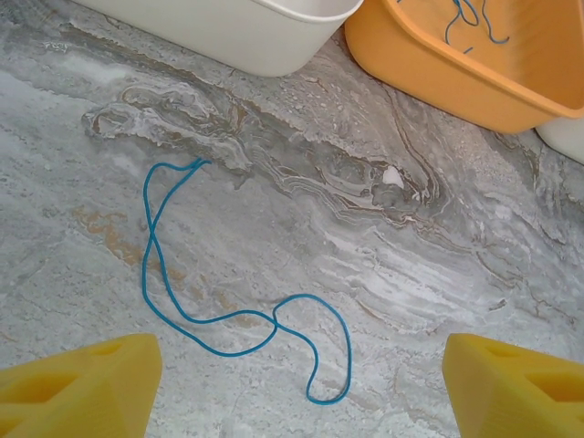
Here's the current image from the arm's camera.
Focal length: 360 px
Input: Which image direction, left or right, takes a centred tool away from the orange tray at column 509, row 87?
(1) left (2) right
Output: (1)
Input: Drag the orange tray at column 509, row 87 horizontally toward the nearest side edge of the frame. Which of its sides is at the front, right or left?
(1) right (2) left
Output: (1)
